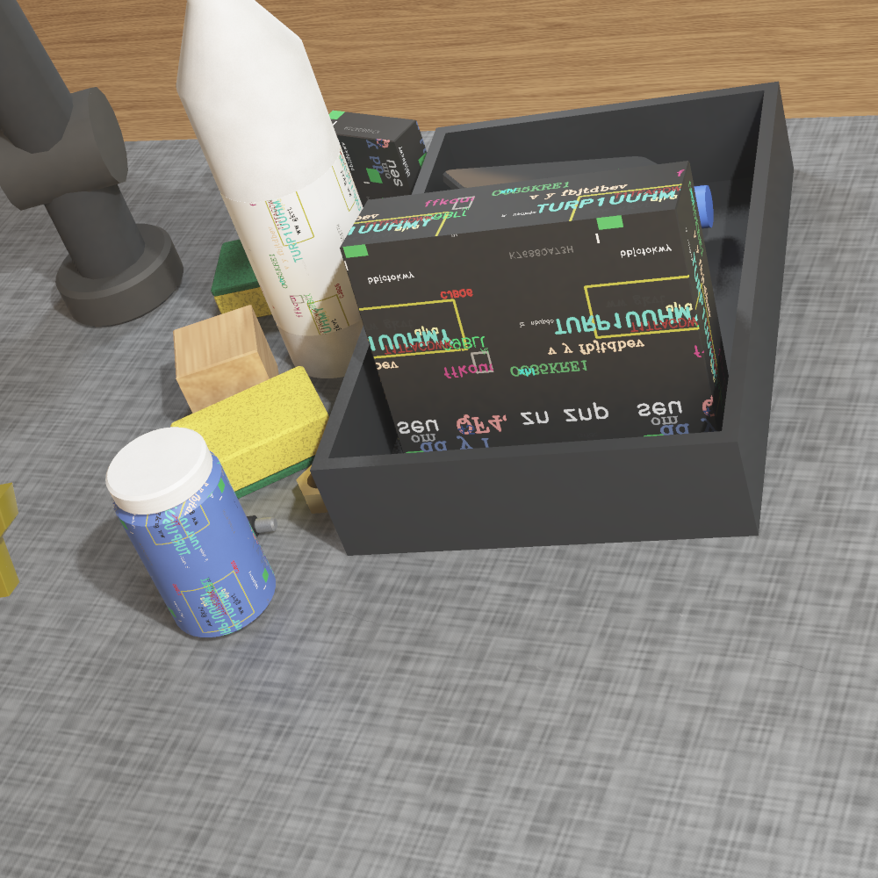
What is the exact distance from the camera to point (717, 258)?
1210 mm

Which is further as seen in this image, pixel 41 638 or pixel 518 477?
pixel 41 638

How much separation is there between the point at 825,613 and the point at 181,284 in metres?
0.65

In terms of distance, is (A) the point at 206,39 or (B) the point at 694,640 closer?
(B) the point at 694,640

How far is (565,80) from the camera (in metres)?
2.92

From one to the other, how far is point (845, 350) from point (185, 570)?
0.44m

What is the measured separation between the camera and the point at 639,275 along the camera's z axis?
100.4 centimetres

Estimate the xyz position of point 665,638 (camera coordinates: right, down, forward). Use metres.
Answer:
(0.127, 0.112, 0.963)

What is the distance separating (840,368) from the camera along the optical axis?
1.09 metres

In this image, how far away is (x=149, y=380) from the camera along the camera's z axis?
1.30 metres

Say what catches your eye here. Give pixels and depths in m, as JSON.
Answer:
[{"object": "box", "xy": [542, 310], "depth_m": 1.033}, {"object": "sponge", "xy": [263, 430], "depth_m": 1.151}]

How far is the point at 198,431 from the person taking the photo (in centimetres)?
117.0

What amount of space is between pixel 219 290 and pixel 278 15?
89.18 inches

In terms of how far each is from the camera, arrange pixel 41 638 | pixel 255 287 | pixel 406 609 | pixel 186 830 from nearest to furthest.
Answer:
1. pixel 186 830
2. pixel 406 609
3. pixel 41 638
4. pixel 255 287

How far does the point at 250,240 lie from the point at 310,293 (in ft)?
0.18

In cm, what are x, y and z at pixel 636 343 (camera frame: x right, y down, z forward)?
(11.9, -5.7, 103.1)

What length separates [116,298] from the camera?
1348 millimetres

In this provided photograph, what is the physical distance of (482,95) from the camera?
9.732 feet
